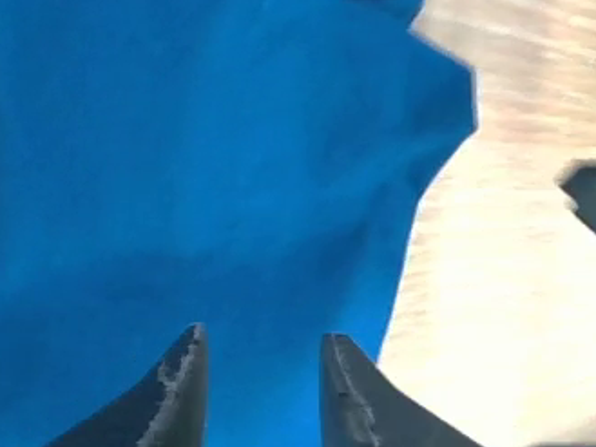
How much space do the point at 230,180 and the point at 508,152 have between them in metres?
0.218

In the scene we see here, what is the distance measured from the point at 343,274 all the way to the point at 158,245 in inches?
3.41

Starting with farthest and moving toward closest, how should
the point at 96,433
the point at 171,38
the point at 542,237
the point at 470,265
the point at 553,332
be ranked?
the point at 553,332, the point at 542,237, the point at 470,265, the point at 171,38, the point at 96,433

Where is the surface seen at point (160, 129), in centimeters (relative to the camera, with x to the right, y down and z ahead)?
(-4.5, -3.1, 23.2)

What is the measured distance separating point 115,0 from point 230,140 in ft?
0.206

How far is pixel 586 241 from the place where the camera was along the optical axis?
507mm

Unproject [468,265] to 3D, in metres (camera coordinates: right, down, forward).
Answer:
(0.099, 0.024, 0.415)

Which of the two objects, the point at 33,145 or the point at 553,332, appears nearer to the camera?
the point at 33,145

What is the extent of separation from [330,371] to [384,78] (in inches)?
7.67

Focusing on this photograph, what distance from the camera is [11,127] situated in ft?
0.674

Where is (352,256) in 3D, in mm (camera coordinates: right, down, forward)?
(23, 14, 299)

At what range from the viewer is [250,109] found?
0.256 meters

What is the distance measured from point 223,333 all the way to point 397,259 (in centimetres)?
9.0

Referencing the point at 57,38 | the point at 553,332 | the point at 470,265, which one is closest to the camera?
the point at 57,38

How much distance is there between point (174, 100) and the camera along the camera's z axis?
23.3 centimetres

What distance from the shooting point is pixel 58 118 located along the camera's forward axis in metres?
0.212

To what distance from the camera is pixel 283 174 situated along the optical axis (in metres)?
0.273

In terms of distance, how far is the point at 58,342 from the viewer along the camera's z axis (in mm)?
227

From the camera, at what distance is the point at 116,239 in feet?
0.764

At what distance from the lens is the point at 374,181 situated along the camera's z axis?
0.980 feet

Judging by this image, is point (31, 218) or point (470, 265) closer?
point (31, 218)

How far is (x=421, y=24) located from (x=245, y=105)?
0.131m

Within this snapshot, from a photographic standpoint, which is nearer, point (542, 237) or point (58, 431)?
point (58, 431)
